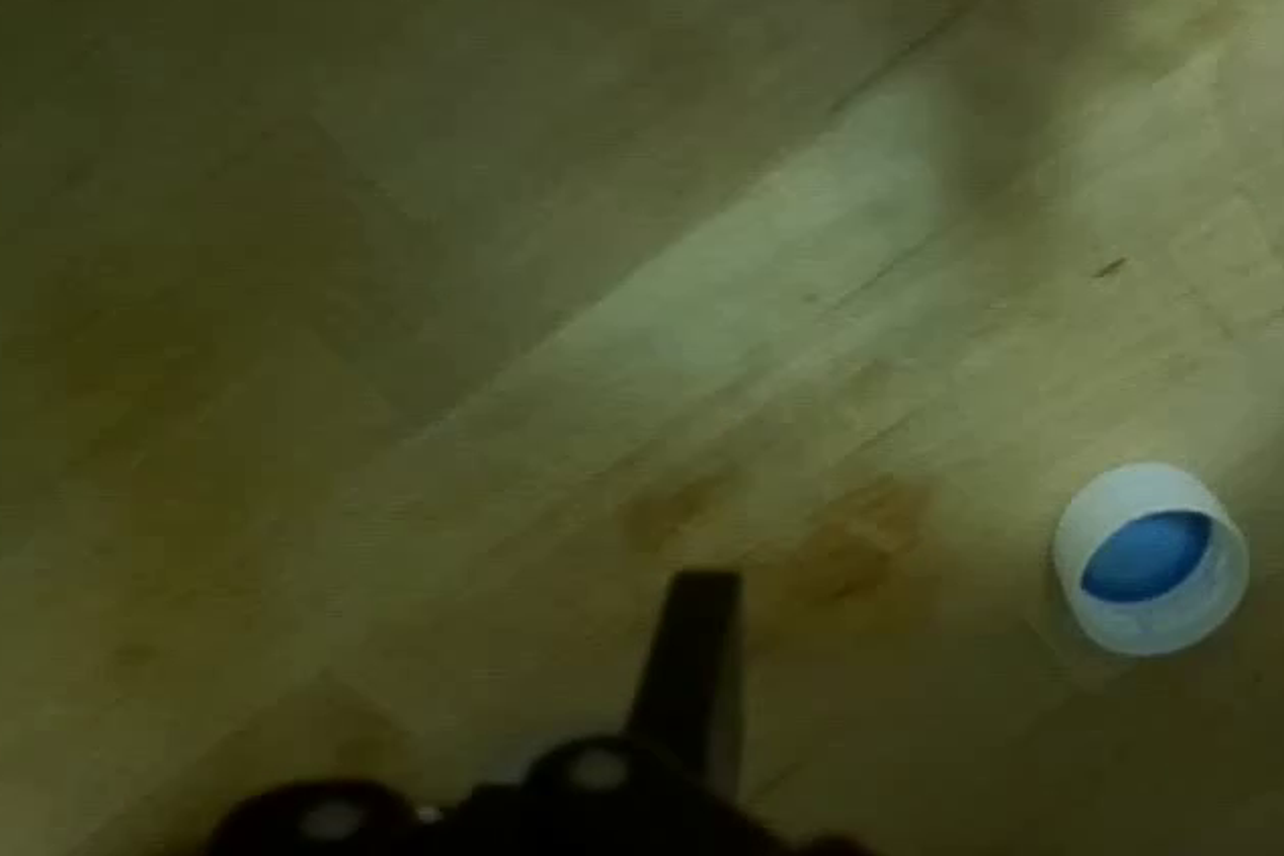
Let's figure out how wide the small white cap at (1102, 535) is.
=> 3.2 centimetres
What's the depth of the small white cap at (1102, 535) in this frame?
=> 24.7 centimetres
